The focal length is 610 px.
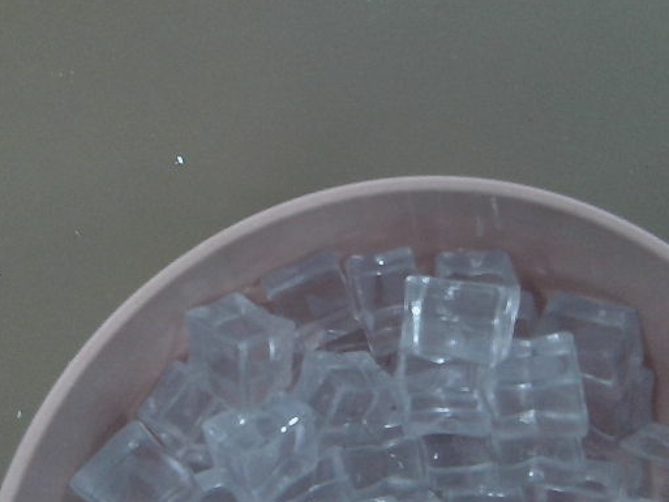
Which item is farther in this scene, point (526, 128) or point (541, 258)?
point (526, 128)

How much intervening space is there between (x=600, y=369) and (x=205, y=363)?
0.106 m

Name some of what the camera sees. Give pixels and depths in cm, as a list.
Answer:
- ice (453, 318): 16.1 cm

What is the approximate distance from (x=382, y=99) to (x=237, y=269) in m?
0.122

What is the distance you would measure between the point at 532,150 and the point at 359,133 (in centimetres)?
7.0

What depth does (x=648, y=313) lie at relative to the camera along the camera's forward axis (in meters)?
0.165

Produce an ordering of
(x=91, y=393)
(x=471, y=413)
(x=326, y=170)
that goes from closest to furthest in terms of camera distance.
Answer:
(x=91, y=393)
(x=471, y=413)
(x=326, y=170)

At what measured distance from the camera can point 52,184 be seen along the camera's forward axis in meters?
0.229

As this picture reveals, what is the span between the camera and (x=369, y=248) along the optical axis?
0.551ft

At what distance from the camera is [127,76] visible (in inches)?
9.37

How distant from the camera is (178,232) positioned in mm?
231

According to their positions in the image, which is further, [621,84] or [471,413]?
[621,84]

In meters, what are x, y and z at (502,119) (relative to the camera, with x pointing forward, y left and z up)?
(0.248, -0.068, 0.053)

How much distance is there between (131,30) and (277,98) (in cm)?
6.5

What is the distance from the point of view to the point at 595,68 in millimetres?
255

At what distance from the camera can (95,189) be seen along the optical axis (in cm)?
23.1

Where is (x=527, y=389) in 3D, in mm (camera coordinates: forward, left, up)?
(161, -50, -36)

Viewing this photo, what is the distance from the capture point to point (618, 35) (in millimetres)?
258
